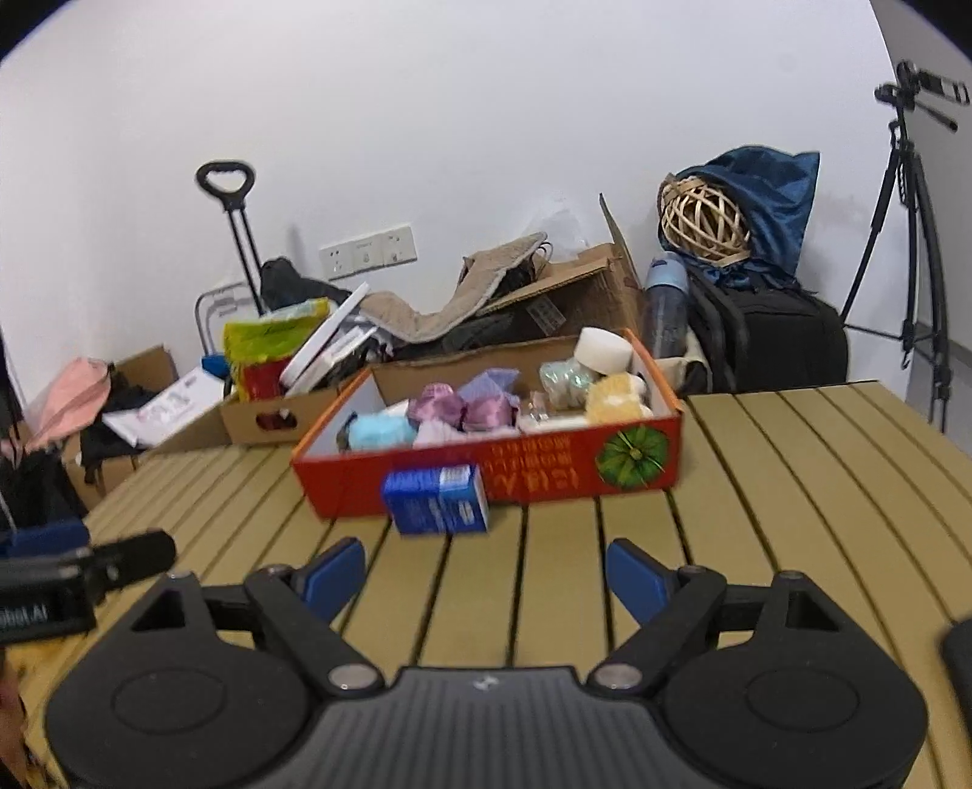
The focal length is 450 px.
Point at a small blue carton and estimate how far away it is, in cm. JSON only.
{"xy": [423, 499], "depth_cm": 32.8}
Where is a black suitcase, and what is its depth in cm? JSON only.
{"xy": [764, 338], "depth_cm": 59.7}
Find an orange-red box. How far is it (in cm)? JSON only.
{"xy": [632, 456], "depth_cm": 33.0}
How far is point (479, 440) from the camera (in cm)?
33.2
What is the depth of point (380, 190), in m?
0.938
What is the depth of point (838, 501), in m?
0.279
